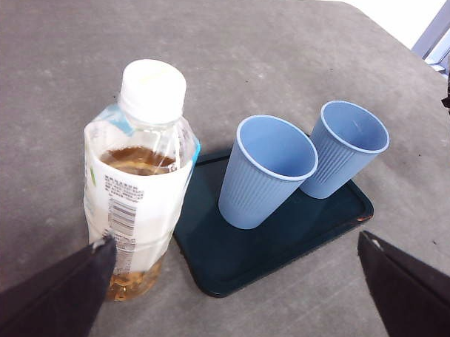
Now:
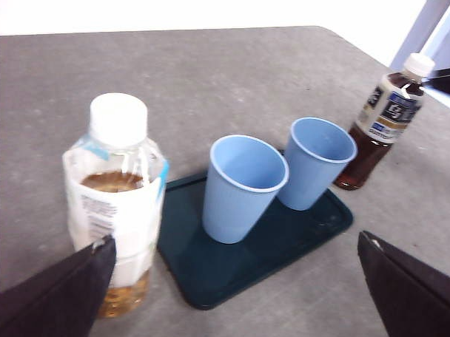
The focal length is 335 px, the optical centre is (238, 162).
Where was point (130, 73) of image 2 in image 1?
[146, 38]
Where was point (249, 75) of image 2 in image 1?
[270, 50]
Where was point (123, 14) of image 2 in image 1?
out of view
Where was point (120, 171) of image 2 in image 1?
[150, 152]
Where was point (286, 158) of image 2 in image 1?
[314, 144]
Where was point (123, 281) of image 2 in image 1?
[137, 267]
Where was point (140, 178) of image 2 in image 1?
[173, 161]
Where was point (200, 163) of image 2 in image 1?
[217, 141]
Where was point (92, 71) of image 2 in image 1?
[107, 33]
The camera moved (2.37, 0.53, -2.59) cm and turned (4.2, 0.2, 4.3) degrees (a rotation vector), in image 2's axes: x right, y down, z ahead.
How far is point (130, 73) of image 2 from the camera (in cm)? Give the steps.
Same point in image 1: (146, 38)
Lens distortion: small
With the camera's turn undone = (146, 38) rotated by (-4.2, -0.2, -4.3) degrees = (139, 72)
Shift in x = 139 − 130 = 9 px, too small to triangulate
Depth ≈ 60.6 cm
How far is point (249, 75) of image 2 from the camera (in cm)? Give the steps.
Same point in image 1: (270, 50)
Lens distortion: small
With the camera's turn undone = (270, 50) rotated by (-4.2, -0.2, -4.3) degrees = (261, 75)
Shift in x = 261 − 249 = 12 px
Pixels from centre = 261 − 238 = 23 px
Depth = (focal length × move right − pixels from centre × move ahead) / shift = (335 × 2.37 − 23 × (-2.59)) / 12 = (793.95 − (-59.57)) / 12 = 853.52 / 12 = 71.1 cm
